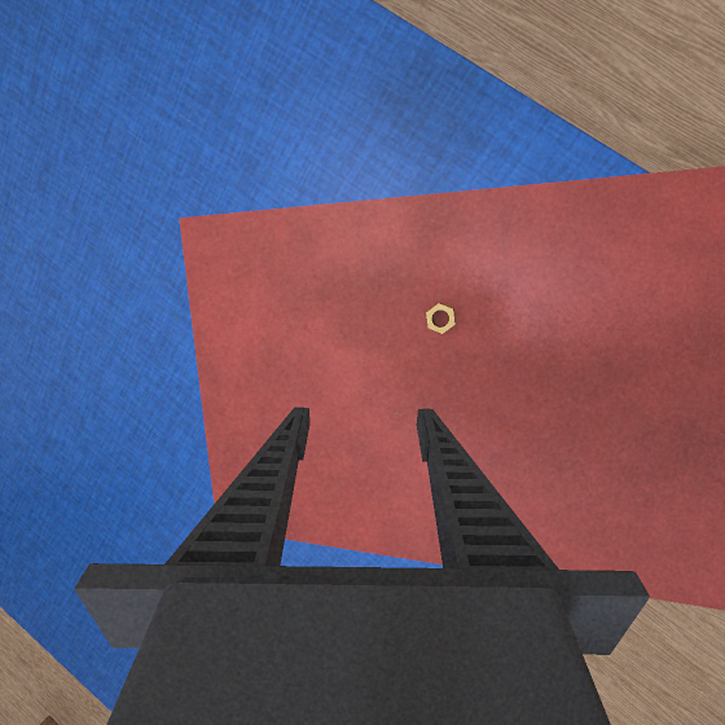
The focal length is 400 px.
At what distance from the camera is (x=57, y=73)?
463 millimetres

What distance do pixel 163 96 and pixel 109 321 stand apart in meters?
0.27

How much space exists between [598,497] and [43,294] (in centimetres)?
71.0

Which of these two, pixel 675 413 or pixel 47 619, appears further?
pixel 47 619

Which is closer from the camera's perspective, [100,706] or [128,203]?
[128,203]

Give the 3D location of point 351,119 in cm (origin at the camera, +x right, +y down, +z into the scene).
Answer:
(-1.0, -23.2, 38.3)

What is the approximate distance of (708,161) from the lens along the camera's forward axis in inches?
33.20

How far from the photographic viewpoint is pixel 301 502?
0.49 m

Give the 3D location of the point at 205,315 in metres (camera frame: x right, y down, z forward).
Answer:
(-0.185, -0.056, 0.473)

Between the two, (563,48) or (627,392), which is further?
(563,48)

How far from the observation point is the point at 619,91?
2.826 ft

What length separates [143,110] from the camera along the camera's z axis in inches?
17.41

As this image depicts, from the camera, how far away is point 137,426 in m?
0.54

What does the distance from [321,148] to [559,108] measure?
0.78 m

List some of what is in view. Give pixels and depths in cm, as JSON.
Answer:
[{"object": "nut", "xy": [436, 326], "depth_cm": 38.7}]

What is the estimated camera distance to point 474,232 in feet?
1.22

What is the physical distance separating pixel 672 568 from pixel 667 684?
112.0cm

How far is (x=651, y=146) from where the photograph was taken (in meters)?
0.86
